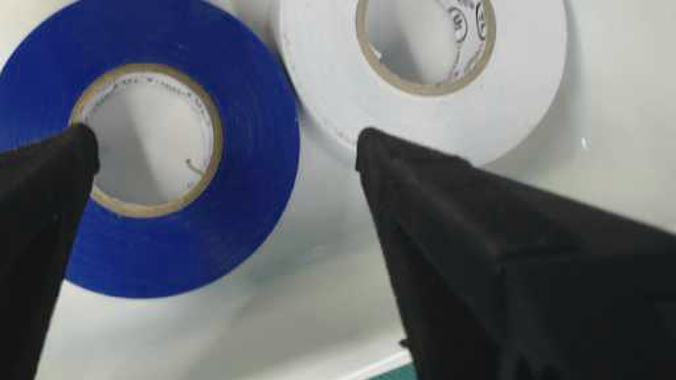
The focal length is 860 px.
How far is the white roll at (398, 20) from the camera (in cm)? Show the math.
True size ≈ 7.8 cm
Edges: (278, 14), (567, 29)
Size in pixels = √((567 − 278)² + (29 − 14)²) = 289 px
Depth = focal length × true size / size in pixels = 860 × 7.8 / 289 = 23.2 cm
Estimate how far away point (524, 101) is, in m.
0.224
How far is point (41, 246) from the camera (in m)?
0.132
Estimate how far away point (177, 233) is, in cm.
20.2
